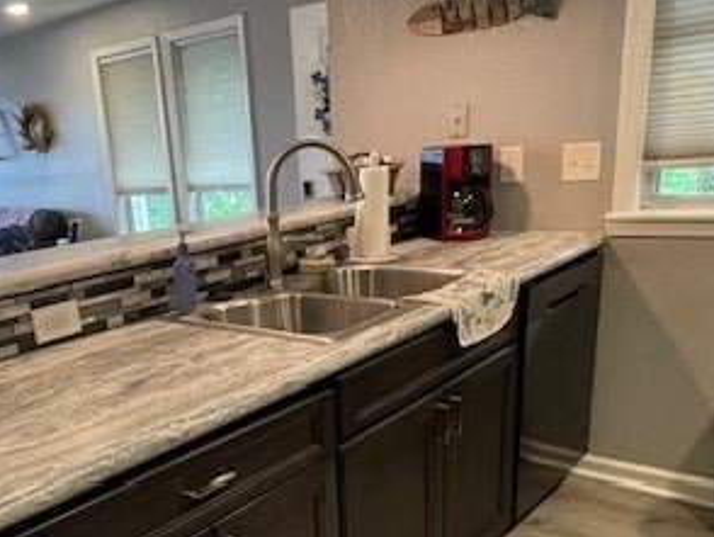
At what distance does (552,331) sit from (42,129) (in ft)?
18.4

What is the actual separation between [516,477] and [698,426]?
73 cm

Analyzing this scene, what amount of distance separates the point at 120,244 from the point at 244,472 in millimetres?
904

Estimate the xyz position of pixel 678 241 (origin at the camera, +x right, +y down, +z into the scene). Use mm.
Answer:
(1019, -58, 2644)

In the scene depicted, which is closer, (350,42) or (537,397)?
(537,397)

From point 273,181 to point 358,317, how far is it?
17.9 inches

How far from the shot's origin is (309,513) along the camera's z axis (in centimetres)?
145

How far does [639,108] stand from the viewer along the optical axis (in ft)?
8.66

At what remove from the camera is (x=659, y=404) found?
2743 mm

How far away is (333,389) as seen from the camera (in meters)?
1.51

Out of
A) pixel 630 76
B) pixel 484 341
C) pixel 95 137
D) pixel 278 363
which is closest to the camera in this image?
pixel 278 363

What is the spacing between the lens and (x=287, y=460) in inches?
54.9

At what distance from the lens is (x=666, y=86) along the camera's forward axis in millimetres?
2650

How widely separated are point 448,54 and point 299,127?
6.89 feet

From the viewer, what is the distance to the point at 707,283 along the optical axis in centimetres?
262

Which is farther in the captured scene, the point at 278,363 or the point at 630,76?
the point at 630,76

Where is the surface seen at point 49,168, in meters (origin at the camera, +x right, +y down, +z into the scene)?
(-2.93, -0.94, 6.73)

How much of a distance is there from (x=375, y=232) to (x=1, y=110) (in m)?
5.88

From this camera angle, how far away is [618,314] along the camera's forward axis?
2786 mm

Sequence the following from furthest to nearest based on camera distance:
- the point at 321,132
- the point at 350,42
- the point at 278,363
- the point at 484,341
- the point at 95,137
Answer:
the point at 95,137 > the point at 321,132 > the point at 350,42 > the point at 484,341 > the point at 278,363

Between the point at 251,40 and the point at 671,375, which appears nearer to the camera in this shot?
the point at 671,375

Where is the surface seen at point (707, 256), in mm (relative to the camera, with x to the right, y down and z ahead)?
(1095, -9, 2610)

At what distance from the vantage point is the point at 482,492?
2.19 m
